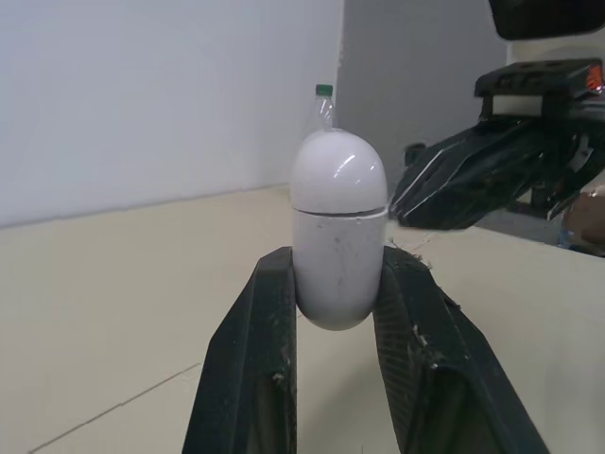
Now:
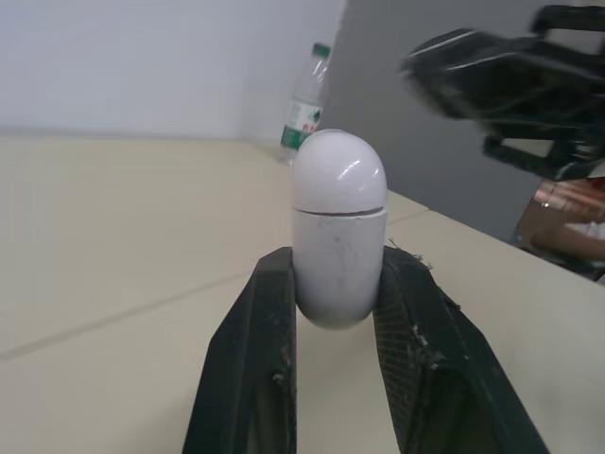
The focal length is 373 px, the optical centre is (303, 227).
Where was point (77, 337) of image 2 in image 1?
[135, 398]
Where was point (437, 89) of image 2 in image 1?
moved
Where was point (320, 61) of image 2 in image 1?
[325, 99]
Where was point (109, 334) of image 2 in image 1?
[163, 391]
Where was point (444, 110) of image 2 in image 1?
moved
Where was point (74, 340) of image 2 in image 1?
[132, 402]
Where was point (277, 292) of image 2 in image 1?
on the gripper
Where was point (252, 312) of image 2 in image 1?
on the gripper
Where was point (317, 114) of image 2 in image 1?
hidden
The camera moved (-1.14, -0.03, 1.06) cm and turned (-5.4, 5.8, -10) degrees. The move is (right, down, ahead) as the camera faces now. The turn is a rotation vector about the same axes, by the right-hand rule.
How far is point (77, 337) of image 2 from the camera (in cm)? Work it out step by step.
In image 1: (135, 398)
Lens distortion: small
With the camera's turn undone = (135, 398) rotated by (5.4, -5.8, 10) degrees = (69, 330)
Disparity in x = 69 − 77 = -8 px, too small to triangulate
Depth ≈ 22.0 cm
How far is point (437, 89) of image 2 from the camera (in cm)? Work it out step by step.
In image 1: it moved, so can't triangulate
Depth ≈ 11.2 cm
